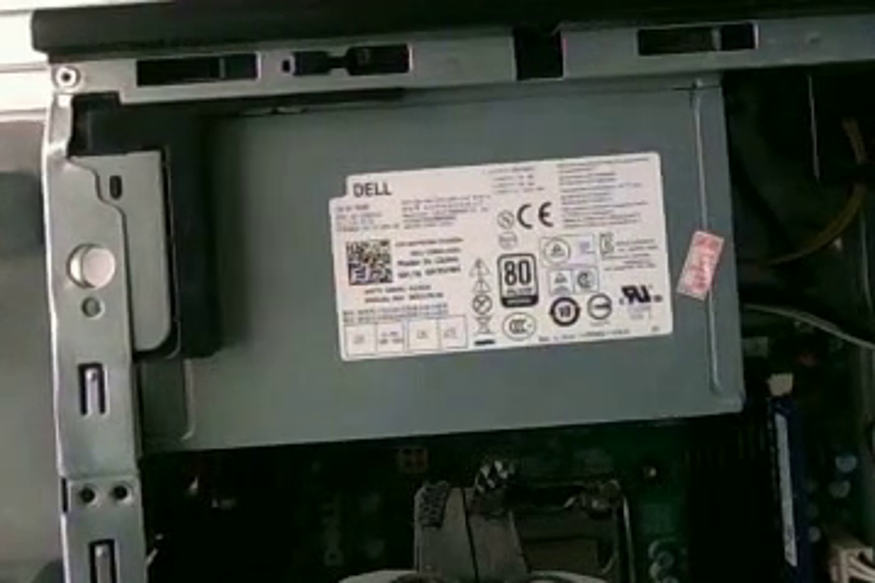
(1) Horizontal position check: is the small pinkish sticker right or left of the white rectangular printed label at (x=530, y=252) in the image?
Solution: right
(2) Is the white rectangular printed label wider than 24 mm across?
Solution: Yes
